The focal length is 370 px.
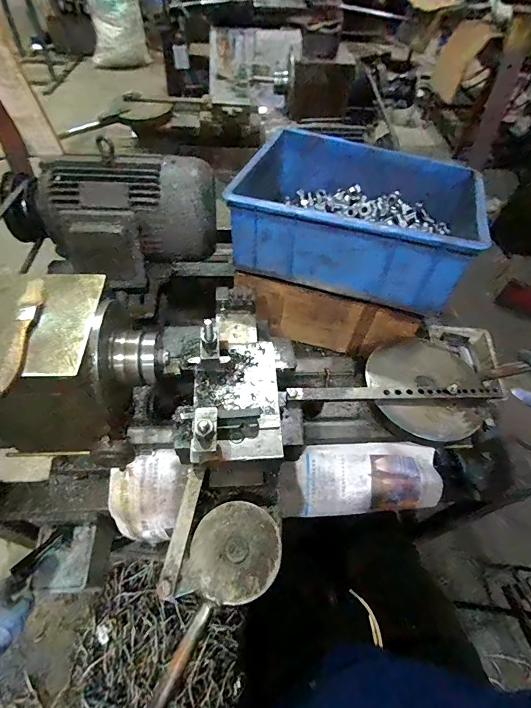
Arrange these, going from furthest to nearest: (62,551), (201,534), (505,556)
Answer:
(505,556)
(62,551)
(201,534)

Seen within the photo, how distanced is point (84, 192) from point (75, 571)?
2.042 ft

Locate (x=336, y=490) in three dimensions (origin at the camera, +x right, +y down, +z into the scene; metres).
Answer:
(0.118, 0.226, 0.605)

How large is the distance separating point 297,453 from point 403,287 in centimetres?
31.9

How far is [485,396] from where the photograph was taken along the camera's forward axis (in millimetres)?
564

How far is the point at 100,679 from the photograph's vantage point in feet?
3.192

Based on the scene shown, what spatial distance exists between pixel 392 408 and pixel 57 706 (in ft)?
3.878

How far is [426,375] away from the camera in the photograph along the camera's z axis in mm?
602

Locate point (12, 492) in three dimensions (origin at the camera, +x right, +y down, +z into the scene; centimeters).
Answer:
(-41.1, 22.5, 59.6)

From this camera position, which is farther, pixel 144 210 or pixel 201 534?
pixel 144 210

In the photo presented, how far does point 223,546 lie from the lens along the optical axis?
410 mm

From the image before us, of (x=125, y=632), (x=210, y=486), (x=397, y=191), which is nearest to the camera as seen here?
(x=210, y=486)

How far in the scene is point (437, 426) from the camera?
545mm

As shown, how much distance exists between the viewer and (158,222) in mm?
655

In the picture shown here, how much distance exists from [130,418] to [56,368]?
18.9 cm

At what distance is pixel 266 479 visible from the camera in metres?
0.473

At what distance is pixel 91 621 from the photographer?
105.5cm

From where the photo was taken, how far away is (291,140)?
2.472ft

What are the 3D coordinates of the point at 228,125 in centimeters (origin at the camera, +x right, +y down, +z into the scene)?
(-10.9, -67.6, 108.6)

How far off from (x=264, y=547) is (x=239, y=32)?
2854 mm

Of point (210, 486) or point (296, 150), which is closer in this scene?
point (210, 486)

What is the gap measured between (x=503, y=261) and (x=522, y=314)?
36.1cm

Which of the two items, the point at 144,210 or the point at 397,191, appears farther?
the point at 397,191
